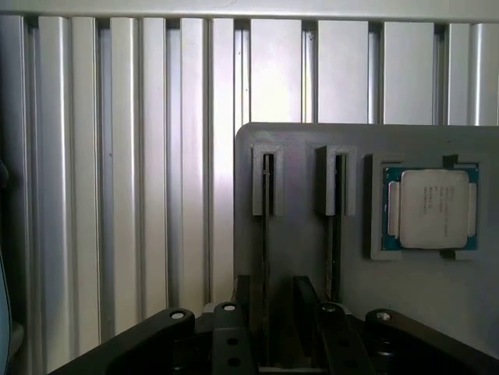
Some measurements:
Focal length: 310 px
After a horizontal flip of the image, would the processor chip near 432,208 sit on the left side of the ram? yes
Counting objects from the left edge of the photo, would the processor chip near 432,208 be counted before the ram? no
